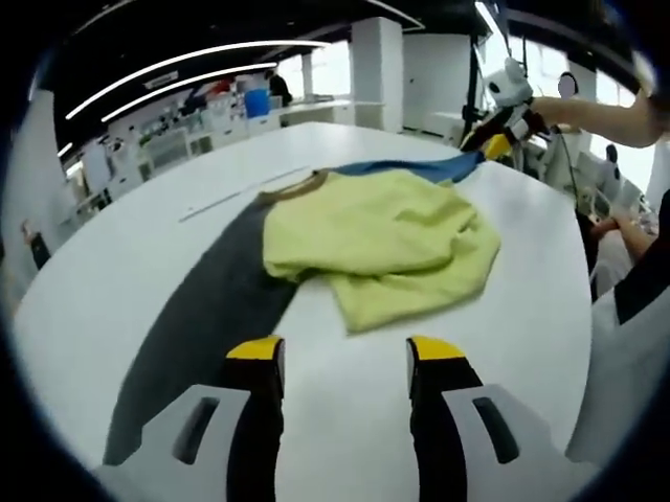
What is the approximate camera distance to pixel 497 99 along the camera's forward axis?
0.809 feet

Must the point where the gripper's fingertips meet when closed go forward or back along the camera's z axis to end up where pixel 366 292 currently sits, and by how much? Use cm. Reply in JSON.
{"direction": "forward", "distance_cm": 6.2}

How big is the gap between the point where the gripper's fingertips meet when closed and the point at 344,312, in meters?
0.049

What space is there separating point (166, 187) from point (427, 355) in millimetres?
714

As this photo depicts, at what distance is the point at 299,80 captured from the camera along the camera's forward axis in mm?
4619

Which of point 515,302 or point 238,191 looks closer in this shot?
point 515,302

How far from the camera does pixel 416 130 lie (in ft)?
14.240

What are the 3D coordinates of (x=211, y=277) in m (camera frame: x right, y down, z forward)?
(-0.141, 0.034, 0.205)

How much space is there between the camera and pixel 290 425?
10.5 centimetres

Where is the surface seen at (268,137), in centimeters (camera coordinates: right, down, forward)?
(-30.6, -44.0, 79.0)

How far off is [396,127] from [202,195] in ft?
14.486

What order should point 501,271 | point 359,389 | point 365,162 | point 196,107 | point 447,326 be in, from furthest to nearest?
point 196,107 > point 365,162 > point 501,271 > point 447,326 > point 359,389

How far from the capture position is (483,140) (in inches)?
11.76

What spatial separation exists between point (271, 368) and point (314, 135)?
803 millimetres

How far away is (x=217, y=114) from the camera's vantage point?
163.8 centimetres

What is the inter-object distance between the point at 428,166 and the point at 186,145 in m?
2.091

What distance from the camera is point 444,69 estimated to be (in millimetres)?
3118

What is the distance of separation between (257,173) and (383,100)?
400.3 cm

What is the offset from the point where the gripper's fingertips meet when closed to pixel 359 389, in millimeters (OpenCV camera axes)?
(13, 46, 2)

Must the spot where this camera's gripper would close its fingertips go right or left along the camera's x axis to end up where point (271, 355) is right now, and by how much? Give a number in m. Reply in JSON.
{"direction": "left", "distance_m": 0.029}

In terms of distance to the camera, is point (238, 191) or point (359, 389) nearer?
point (359, 389)

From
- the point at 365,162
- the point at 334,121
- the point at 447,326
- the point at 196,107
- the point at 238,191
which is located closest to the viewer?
the point at 447,326

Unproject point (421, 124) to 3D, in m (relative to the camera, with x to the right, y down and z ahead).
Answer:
(1.711, -2.678, 4.191)

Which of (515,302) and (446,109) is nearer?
(515,302)

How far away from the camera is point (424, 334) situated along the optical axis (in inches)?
6.13

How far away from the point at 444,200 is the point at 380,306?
16.8 centimetres

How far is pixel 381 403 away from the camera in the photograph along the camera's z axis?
0.385 ft
